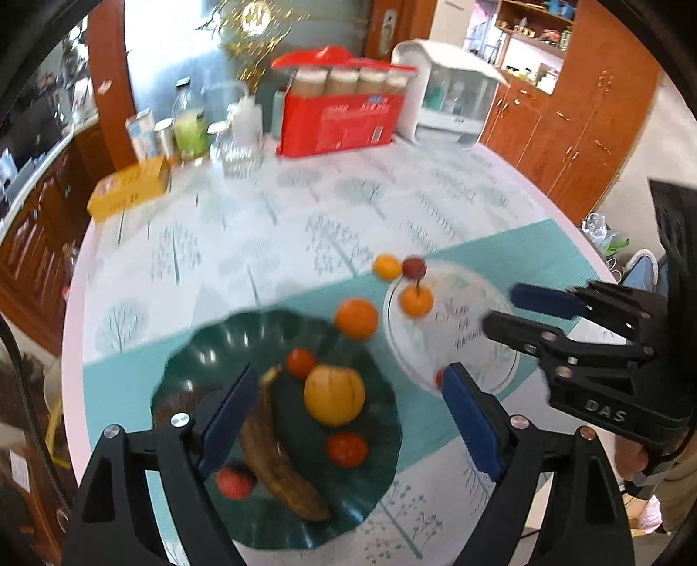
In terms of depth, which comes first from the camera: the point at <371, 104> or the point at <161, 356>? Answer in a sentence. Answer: That would be the point at <161, 356>.
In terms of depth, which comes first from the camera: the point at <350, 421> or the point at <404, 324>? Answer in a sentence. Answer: That would be the point at <350, 421>.
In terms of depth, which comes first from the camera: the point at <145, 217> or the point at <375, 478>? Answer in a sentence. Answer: That would be the point at <375, 478>.
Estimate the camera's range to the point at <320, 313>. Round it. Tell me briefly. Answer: Looks like 0.31 meters.
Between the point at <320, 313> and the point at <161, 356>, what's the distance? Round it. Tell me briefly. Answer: Close to 0.20 meters.
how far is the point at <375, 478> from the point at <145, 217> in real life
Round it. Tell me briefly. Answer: ~0.52 meters
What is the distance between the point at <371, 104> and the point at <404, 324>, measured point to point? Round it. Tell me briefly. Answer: 0.45 meters
